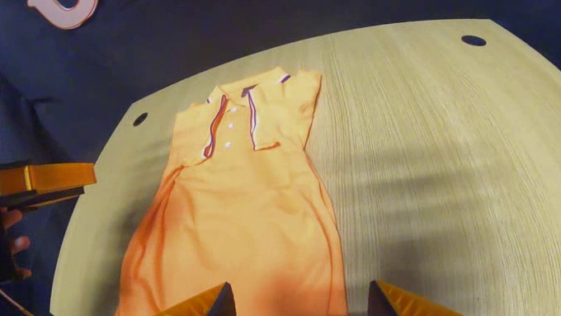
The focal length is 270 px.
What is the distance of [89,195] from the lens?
0.504m

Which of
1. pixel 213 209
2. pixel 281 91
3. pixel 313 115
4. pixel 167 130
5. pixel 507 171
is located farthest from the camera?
pixel 167 130

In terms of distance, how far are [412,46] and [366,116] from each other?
0.238m

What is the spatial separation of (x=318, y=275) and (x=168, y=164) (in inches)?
12.04

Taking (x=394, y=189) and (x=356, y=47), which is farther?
(x=356, y=47)

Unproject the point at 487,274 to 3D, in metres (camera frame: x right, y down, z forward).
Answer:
(0.175, 0.107, 0.151)

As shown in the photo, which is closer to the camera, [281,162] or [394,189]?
[394,189]

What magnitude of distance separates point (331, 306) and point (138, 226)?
0.944ft

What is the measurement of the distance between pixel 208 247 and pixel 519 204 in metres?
0.336

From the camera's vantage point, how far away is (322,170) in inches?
11.88

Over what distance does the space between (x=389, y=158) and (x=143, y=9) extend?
651 mm

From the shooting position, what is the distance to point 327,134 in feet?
1.116

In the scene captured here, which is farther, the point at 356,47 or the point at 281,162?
the point at 356,47

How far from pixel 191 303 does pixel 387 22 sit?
661 millimetres

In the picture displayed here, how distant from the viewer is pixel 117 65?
25.83 inches

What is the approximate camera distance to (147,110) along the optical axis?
67.6 centimetres

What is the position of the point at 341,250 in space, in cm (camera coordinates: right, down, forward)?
(5.7, 9.7, 22.7)

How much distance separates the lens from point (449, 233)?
0.193 metres

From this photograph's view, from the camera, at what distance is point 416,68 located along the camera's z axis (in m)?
0.368

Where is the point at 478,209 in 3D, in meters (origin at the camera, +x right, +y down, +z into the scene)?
(0.185, 0.051, 0.193)

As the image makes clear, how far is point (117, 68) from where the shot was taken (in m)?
0.668

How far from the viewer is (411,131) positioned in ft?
0.949

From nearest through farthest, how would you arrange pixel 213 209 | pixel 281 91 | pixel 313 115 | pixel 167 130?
1. pixel 213 209
2. pixel 313 115
3. pixel 281 91
4. pixel 167 130
